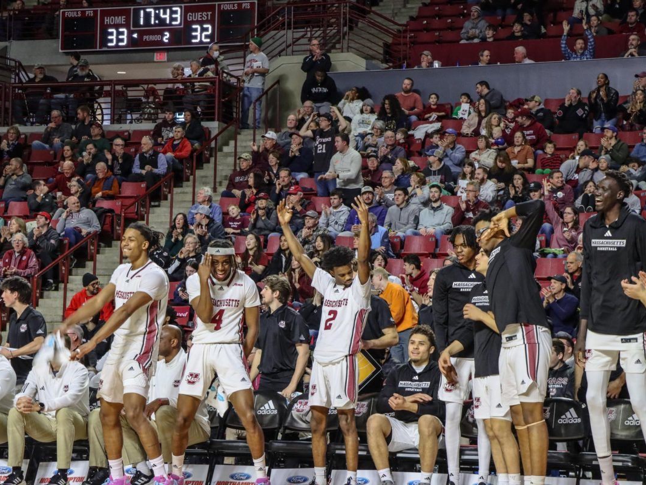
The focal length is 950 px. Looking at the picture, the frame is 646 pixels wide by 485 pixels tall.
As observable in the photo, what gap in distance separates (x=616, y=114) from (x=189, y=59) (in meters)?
10.5

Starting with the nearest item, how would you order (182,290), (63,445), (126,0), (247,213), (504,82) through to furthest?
(63,445) → (182,290) → (247,213) → (504,82) → (126,0)

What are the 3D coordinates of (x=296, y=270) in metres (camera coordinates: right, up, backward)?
(-0.34, -0.35, -11.98)

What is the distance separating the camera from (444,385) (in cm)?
767

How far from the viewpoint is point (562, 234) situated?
12178mm

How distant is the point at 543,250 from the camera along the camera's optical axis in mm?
12143

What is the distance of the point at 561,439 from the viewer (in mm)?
7805

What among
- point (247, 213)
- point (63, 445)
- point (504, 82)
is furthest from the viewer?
point (504, 82)

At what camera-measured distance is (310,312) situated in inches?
419

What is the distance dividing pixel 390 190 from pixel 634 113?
4329mm

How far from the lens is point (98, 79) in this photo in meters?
20.5

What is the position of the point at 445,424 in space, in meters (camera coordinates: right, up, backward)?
(1.00, -1.49, -7.77)

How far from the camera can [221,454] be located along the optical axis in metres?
8.49

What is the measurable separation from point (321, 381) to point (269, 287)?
1.86m

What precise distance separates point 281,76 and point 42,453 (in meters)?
11.5

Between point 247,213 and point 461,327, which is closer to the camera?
point 461,327

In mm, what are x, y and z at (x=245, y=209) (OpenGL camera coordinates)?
(-1221, 520, -14955)

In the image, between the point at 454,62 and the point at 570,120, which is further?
the point at 454,62

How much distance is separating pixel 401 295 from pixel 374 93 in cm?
860

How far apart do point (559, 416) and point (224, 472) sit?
296 cm

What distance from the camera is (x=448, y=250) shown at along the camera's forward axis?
1266 cm

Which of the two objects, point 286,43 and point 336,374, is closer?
point 336,374

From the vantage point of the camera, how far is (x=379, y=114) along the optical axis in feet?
55.5
